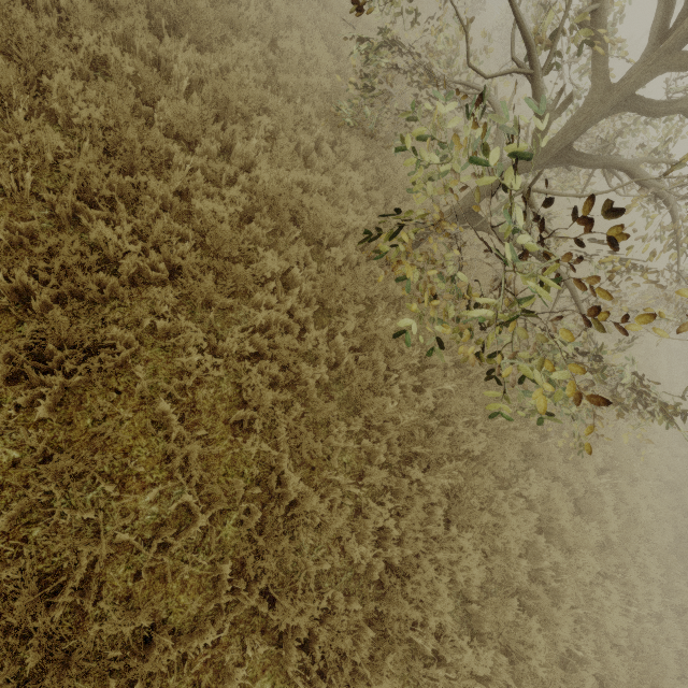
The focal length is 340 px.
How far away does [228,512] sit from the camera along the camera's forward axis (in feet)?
12.8

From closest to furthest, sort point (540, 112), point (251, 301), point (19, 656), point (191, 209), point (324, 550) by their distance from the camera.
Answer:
1. point (540, 112)
2. point (19, 656)
3. point (324, 550)
4. point (251, 301)
5. point (191, 209)

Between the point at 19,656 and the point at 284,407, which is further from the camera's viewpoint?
the point at 284,407

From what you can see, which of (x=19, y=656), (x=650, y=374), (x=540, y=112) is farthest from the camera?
(x=650, y=374)

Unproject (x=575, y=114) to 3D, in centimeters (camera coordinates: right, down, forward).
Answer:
(285, -282, 423)

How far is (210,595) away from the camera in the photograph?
3.55 m

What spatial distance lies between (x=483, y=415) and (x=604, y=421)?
4.42 meters

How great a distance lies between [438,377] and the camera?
6.14 m

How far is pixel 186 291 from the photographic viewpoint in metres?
4.23

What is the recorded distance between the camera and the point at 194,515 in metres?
3.71

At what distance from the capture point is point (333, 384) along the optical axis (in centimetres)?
527

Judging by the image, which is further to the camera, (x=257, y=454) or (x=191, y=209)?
(x=191, y=209)

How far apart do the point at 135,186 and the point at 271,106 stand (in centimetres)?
350

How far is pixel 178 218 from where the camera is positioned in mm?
4941

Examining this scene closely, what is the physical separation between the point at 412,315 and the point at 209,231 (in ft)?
12.0

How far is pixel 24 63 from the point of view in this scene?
4449mm

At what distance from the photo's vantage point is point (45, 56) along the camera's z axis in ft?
15.0

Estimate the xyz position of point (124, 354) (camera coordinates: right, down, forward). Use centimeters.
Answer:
(-235, 11, 367)

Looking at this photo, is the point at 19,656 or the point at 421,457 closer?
the point at 19,656

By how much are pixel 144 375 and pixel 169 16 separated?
6545mm

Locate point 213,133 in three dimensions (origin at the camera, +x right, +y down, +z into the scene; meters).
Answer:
(-2.13, -3.43, 5.62)

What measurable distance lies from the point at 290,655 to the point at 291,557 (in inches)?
33.6

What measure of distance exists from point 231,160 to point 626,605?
34.5 ft
